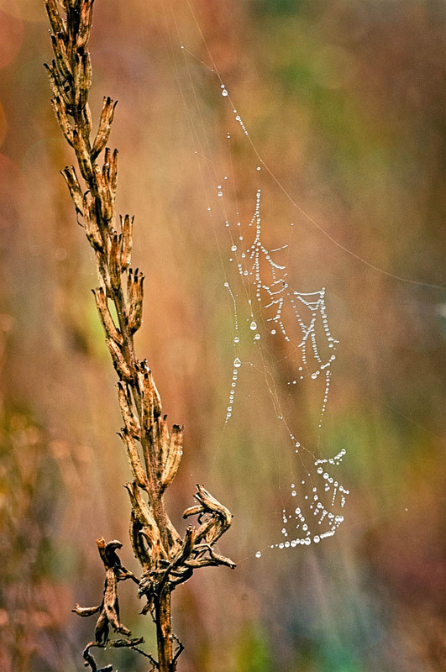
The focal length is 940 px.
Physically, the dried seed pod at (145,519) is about 2.4 centimeters in length.
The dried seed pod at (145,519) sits 27.1 centimeters from the camera.
